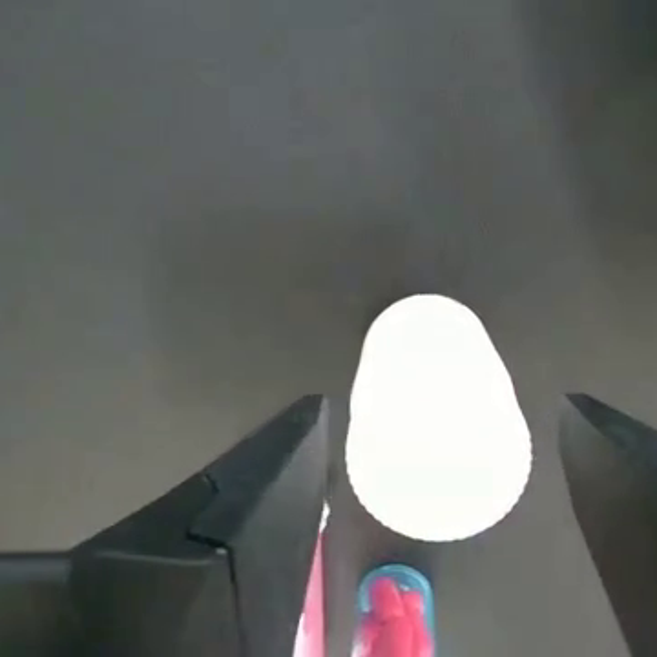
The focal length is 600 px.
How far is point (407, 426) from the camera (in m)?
0.092
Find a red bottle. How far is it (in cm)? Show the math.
Location: (395, 617)
Endpoints: (358, 610), (433, 610)
Size in the image = 433 - 358 = 75 px
Physical size: about 2.1 cm
Depth = focal length * physical size / size in the image = 600 * 2.1 / 75 = 16.8 cm
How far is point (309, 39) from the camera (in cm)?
14.5
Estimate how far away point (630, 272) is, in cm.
15.6
